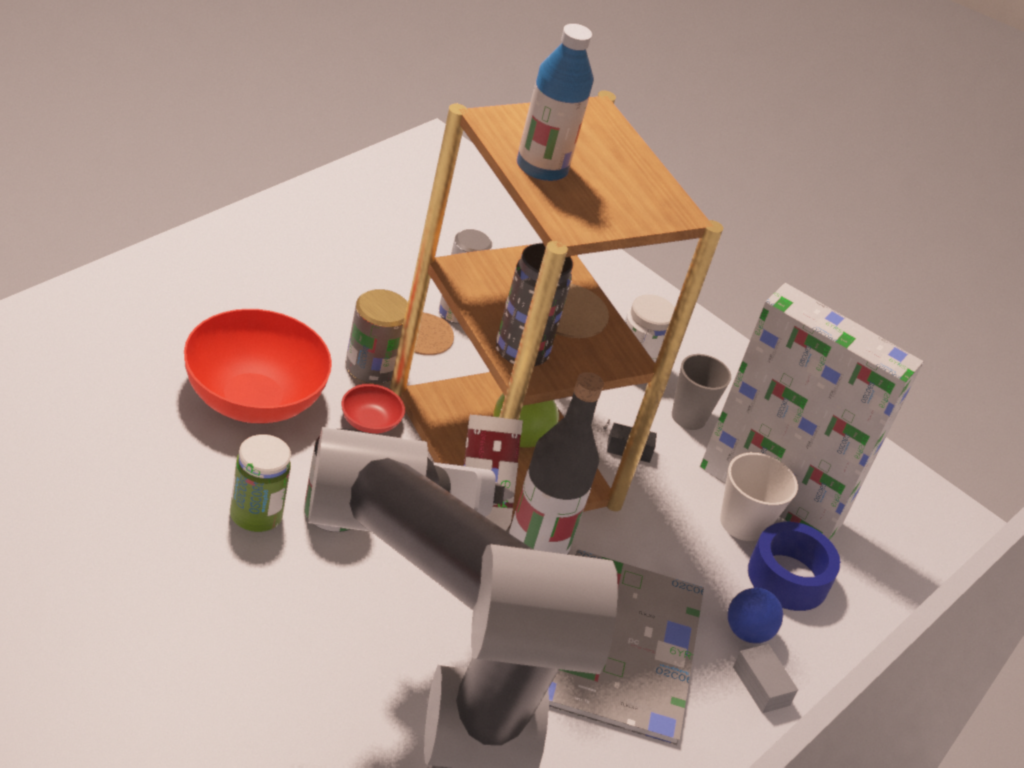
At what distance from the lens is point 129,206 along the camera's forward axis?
11.286ft

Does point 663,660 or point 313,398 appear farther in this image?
point 313,398

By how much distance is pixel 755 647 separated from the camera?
1.94 meters

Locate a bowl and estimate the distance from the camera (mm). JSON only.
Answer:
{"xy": [257, 364], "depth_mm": 2154}

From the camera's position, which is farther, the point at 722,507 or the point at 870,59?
the point at 870,59

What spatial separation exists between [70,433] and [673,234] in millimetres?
781

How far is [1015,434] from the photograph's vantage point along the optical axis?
348.6 centimetres

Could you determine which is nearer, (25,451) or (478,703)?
(478,703)

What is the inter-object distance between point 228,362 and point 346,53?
207.0cm

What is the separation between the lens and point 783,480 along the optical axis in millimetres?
2106

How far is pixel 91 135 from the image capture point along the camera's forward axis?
3594mm

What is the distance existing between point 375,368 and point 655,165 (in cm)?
50.1

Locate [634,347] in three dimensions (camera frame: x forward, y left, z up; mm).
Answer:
(1977, -148, 44)

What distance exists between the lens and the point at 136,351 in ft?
7.01

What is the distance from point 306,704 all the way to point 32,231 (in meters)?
1.83

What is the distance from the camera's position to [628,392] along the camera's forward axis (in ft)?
7.47

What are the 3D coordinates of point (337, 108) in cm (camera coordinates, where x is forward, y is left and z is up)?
(386.8, 41.1, 64.9)

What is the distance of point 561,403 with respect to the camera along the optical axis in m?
2.23
